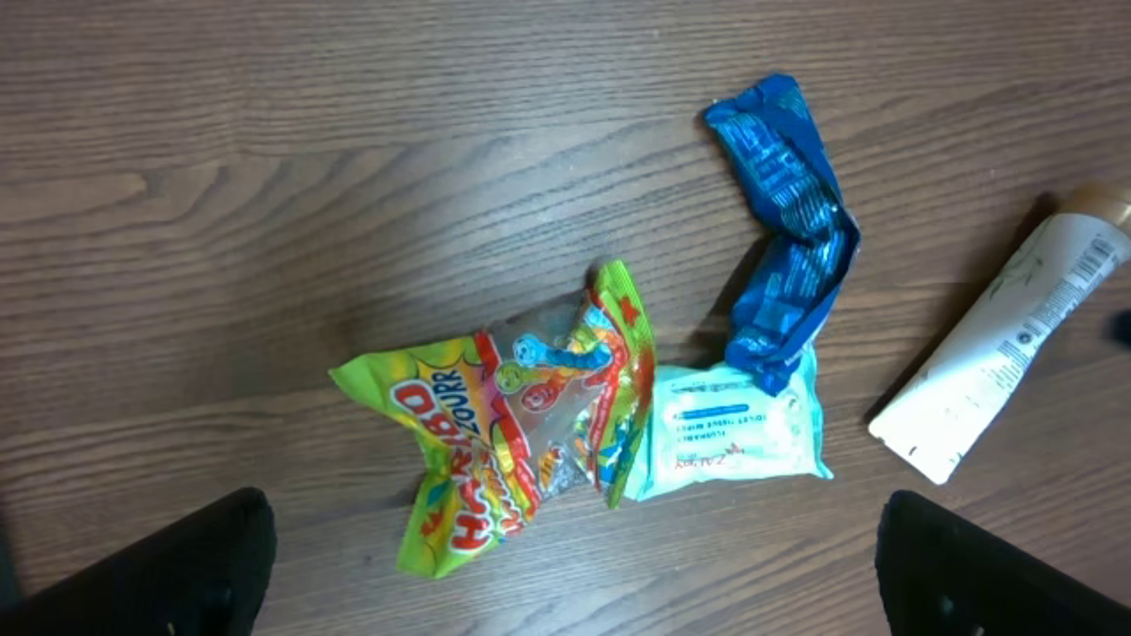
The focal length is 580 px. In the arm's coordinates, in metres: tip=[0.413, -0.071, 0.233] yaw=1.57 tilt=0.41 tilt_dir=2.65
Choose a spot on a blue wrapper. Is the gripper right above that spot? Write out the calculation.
Blue wrapper: at (764, 126)
Where the gripper would land: (486, 345)
Offset right in the picture ~ 0.153 m
Offset up in the picture ~ 0.119 m
Picture right, in the arm's axes = (cos(yaw), sin(yaw)) = (cos(1.57), sin(1.57)) = (0.001, 1.000)
Picture up, in the arm's axes = (-sin(yaw), cos(yaw)) = (-1.000, 0.001)
Move = offset right * picture right + offset up * picture up = 0.153 * (0.001, 1.000) + 0.119 * (-1.000, 0.001) = (-0.119, 0.153) m
New position = tip + move = (0.413, -0.071) + (-0.119, 0.153) = (0.294, 0.082) m
Length of the move = sqrt((-0.119)**2 + 0.153**2) = 0.194 m
Lined up (within 0.02 m)? 0.194 >= 0.02, so no
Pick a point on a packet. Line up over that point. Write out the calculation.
Packet: at (732, 431)
Where the gripper would land: (486, 345)
Offset right in the picture ~ 0.141 m
Offset up in the picture ~ -0.054 m
Picture right, in the arm's axes = (cos(yaw), sin(yaw)) = (cos(1.57), sin(1.57)) = (0.001, 1.000)
Picture up, in the arm's axes = (-sin(yaw), cos(yaw)) = (-1.000, 0.001)
Move = offset right * picture right + offset up * picture up = 0.141 * (0.001, 1.000) + (-0.054) * (-1.000, 0.001) = (0.054, 0.141) m
New position = tip + move = (0.413, -0.071) + (0.054, 0.141) = (0.467, 0.070) m
Length of the move = sqrt(0.054**2 + 0.141**2) = 0.151 m
Lined up before the move (within 0.02 m)? 0.151 >= 0.02, so no
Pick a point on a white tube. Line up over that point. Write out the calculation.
White tube: at (932, 421)
Where the gripper would land: (486, 345)
Offset right in the picture ~ 0.289 m
Offset up in the picture ~ -0.057 m
Picture right, in the arm's axes = (cos(yaw), sin(yaw)) = (cos(1.57), sin(1.57)) = (0.001, 1.000)
Picture up, in the arm's axes = (-sin(yaw), cos(yaw)) = (-1.000, 0.001)
Move = offset right * picture right + offset up * picture up = 0.289 * (0.001, 1.000) + (-0.057) * (-1.000, 0.001) = (0.057, 0.289) m
New position = tip + move = (0.413, -0.071) + (0.057, 0.289) = (0.470, 0.218) m
Length of the move = sqrt(0.057**2 + 0.289**2) = 0.295 m
Lined up before the move (within 0.02 m)? 0.295 >= 0.02, so no
